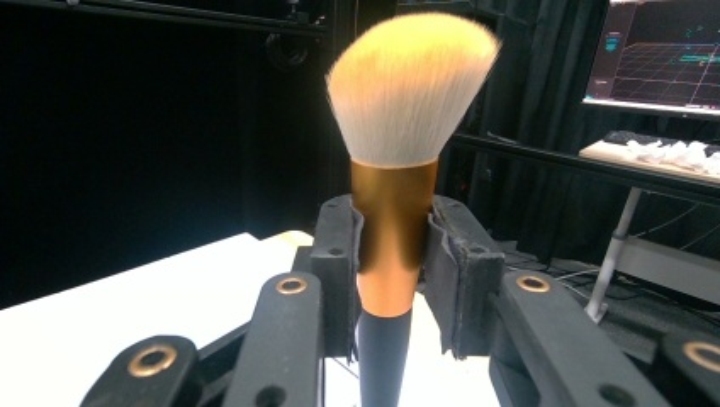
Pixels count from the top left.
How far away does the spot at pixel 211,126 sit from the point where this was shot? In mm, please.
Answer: 1178 millimeters from the camera.
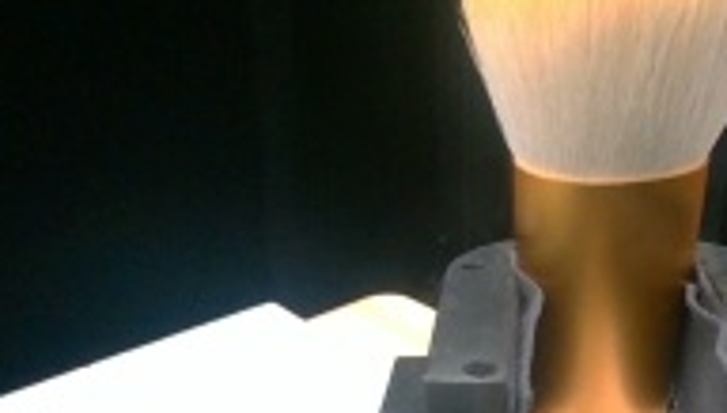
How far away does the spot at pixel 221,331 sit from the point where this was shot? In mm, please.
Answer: 556 millimeters from the camera.
